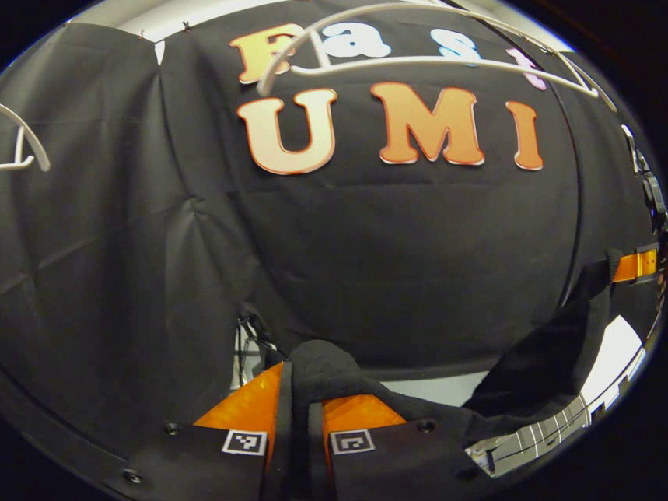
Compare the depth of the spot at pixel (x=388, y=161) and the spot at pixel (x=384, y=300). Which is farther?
The spot at pixel (x=384, y=300)

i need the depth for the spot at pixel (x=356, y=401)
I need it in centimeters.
About 8.9 centimetres

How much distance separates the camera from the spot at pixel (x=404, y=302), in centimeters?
About 95.1 centimetres

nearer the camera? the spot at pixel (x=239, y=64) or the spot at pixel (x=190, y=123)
The spot at pixel (x=239, y=64)

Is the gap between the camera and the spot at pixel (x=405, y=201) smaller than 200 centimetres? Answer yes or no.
Yes

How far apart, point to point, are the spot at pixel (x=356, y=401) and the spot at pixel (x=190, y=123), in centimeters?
About 101.0 centimetres

